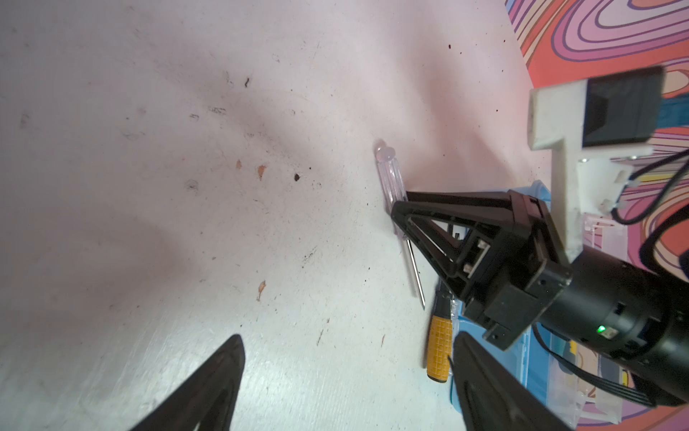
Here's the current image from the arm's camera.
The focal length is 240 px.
Q: Seen from the camera, which is farther off, the surface at (534, 116) or the surface at (240, 361)?
A: Of the two, the surface at (534, 116) and the surface at (240, 361), the farther is the surface at (534, 116).
Q: Distance of the surface at (264, 177) from the lens? Round it.
A: The estimated depth of the surface at (264, 177) from the camera is 14 cm.
Q: How much larger is the depth of the surface at (451, 74) than that of the surface at (96, 219)? Round it.
A: From the viewpoint, the surface at (451, 74) is farther than the surface at (96, 219) by approximately 18 cm.
Q: How far is the surface at (589, 68) from me, looking through this camera? Round it.
A: Along the camera's viewing axis, the surface at (589, 68) is 47 cm out.
